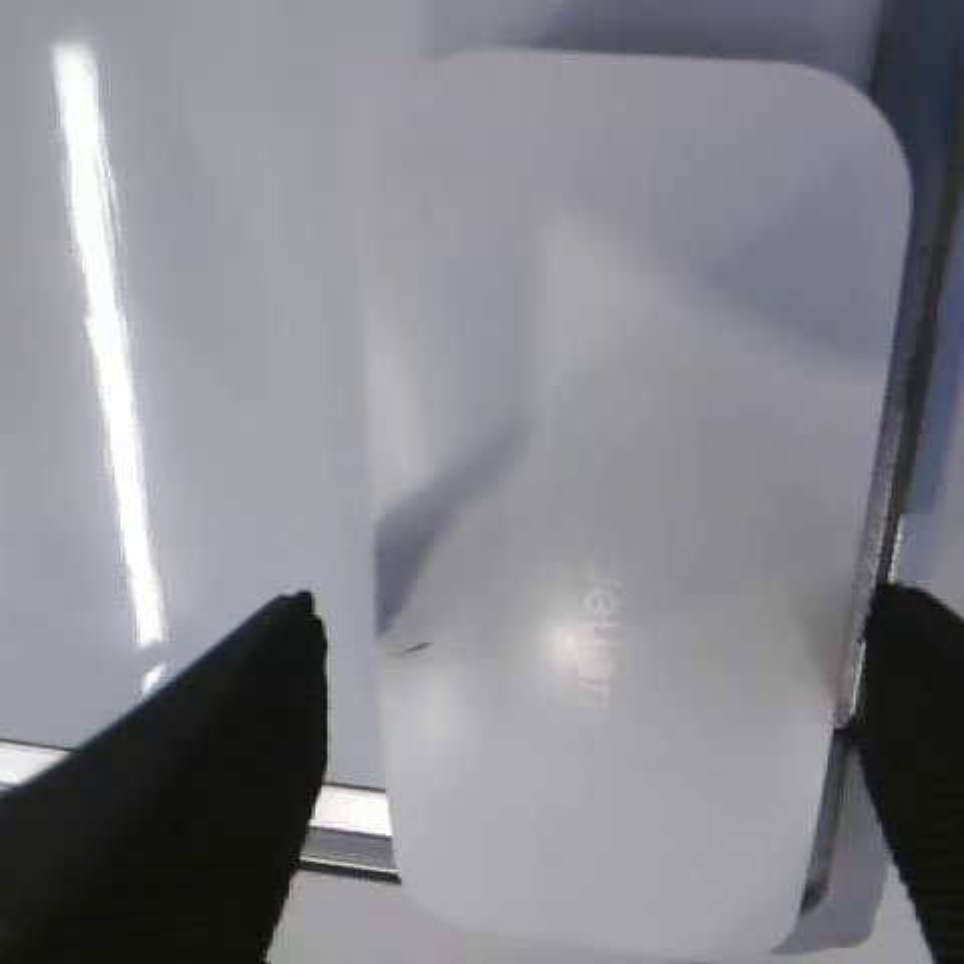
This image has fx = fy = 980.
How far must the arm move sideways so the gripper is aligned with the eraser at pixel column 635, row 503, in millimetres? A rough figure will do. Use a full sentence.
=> Seen from the wrist camera, the eraser at pixel column 635, row 503 is offset from the fingertips by 6 mm right.
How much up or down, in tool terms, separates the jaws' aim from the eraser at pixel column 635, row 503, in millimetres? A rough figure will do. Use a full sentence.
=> In the tool frame, the up-or-down offset from the tool line to the eraser at pixel column 635, row 503 is 18 mm up.
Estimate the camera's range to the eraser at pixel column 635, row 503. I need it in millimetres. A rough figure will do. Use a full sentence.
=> From the viewpoint of this photo, the eraser at pixel column 635, row 503 is 119 mm away.
